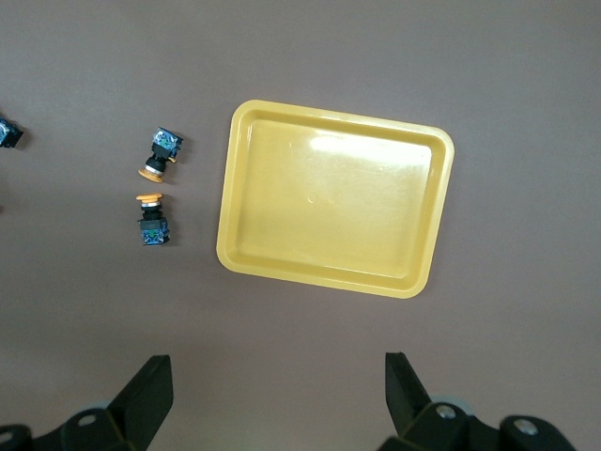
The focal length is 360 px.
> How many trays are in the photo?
There is one tray.
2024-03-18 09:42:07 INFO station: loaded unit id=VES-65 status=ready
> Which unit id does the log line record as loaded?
VES-65
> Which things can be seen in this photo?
A shallow rectangular tray, a few small blue-and-black electronic-looking parts, some with orange ends, and two black gripper fingers are in view.
> Compute the lateral displacement of the yellow tray at (333, 281) from the center of the fingertips. Use centimetres. No need to be exact.
Right by 6 cm
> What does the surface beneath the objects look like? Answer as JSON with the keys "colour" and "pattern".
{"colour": "grey", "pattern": "plain"}
